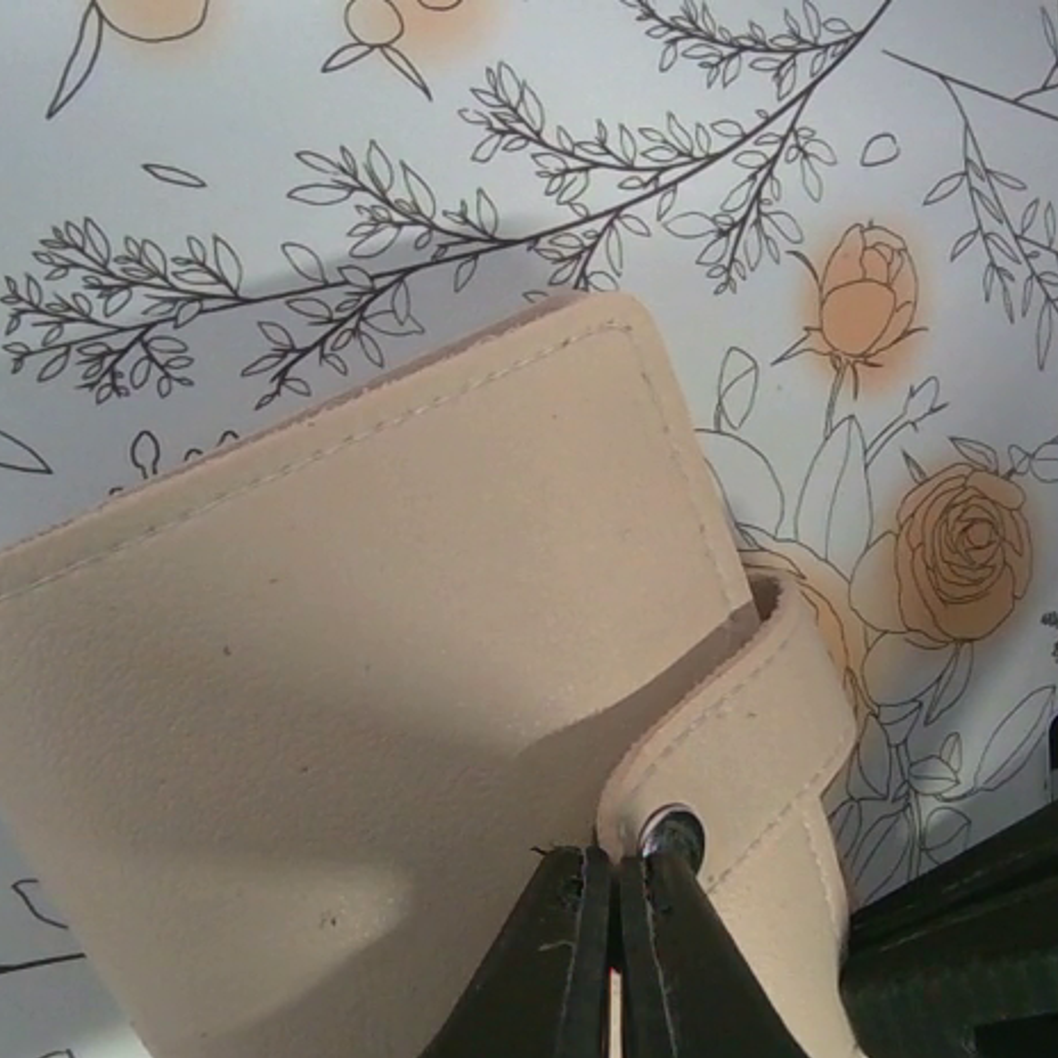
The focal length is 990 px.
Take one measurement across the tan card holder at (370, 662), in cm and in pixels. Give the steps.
True size ≈ 8.2 cm
Opposite edges: (94, 965), (818, 639)
Size in pixels = √((818 − 94)² + (965 − 639)²) = 794 px
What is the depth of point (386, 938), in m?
0.096
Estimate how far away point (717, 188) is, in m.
0.125
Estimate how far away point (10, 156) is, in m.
0.094
